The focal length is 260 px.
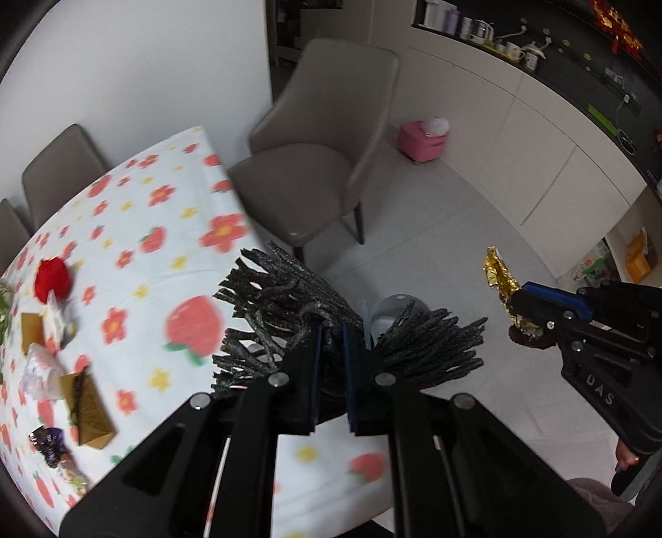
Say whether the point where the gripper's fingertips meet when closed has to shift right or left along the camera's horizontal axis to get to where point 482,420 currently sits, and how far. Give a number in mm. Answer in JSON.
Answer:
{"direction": "right", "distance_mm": 43}

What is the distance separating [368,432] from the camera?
6.5cm

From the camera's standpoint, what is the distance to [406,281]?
3.752 feet

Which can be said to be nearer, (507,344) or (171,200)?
(171,200)

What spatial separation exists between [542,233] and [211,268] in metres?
1.749

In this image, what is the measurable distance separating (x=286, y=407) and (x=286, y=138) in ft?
3.355

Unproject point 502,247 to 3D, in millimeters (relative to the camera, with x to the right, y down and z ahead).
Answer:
(1020, -126, 1276)

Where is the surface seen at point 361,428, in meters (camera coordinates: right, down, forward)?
(0.009, 0.047, 0.064)

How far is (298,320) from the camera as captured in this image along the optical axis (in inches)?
4.73

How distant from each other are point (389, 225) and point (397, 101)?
122.2 centimetres

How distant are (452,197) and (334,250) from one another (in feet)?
2.876

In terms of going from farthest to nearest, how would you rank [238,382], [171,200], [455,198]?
[455,198]
[171,200]
[238,382]

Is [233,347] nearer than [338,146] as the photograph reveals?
Yes

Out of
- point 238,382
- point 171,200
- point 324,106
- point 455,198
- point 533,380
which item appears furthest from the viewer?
point 455,198

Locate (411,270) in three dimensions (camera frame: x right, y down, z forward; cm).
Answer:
(37.8, 0.8, 117.6)

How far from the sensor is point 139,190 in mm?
379

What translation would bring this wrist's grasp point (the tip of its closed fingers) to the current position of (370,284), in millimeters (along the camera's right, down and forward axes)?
(169, 38, 999)

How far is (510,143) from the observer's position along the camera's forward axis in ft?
3.656

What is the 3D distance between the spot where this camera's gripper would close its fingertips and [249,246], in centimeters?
22.4

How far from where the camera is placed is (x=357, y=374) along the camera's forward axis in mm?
81

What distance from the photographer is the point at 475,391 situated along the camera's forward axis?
882mm

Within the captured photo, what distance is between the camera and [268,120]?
2.751ft

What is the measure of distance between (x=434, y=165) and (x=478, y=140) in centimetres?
40.0

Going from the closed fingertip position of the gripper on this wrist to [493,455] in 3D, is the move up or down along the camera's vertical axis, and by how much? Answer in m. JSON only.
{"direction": "down", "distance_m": 0.018}

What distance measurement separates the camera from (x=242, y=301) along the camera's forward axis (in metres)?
0.117

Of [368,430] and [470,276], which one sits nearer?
[368,430]

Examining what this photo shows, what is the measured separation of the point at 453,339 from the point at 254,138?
0.987 m
